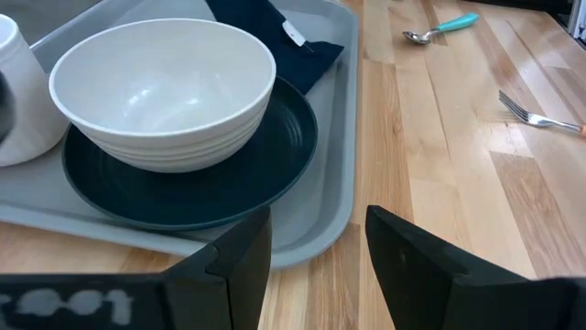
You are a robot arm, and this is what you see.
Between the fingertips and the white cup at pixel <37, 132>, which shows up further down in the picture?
the fingertips
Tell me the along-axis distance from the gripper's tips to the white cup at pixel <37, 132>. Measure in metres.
about 0.127 metres
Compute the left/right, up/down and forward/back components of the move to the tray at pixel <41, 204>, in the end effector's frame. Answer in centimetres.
19.9 centimetres to the left; 4.5 centimetres down; 9.9 centimetres forward
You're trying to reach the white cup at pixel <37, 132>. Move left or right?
left
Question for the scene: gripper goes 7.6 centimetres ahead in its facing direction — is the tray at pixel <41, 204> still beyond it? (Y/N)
Y
